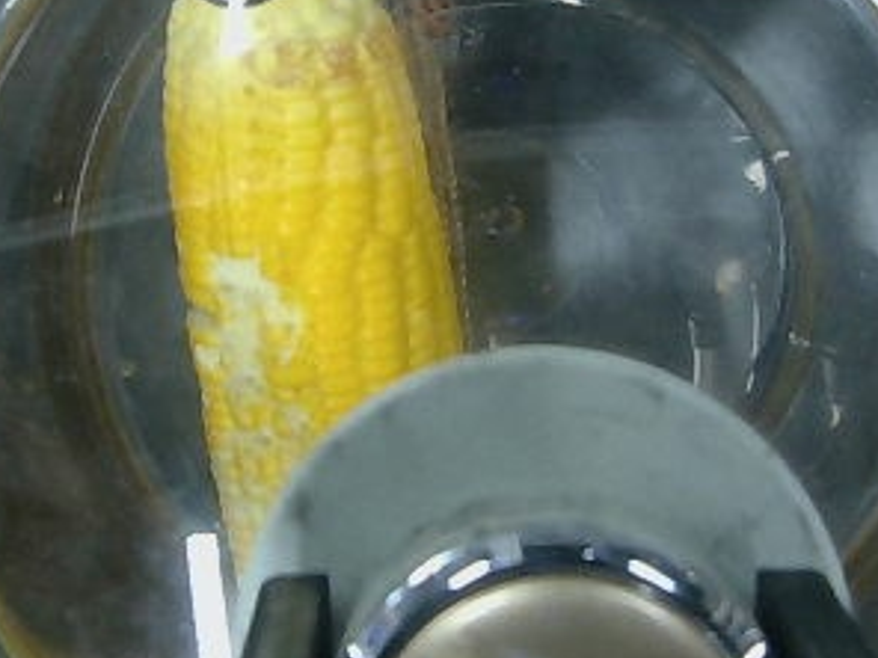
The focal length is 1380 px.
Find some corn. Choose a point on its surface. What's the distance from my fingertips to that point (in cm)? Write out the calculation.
Where the fingertips would meet: pixel (540, 647), depth ≈ 16.0 cm
Corn: pixel (309, 232), depth ≈ 22.5 cm
Ahead = object depth - fingertip depth = 22.5 - 16.0 = 6.5 cm
Right of the fingertips ≈ -3.3 cm
Down from the fingertips ≈ -4.4 cm
Distance = sqrt(ahead^2 + right^2 + down^2) = sqrt(6.5^2 + (-3.3)^2 + (-4.4)^2) = 8.5 cm
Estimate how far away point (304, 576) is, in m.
0.152
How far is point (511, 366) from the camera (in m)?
0.161
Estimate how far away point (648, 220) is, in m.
0.282
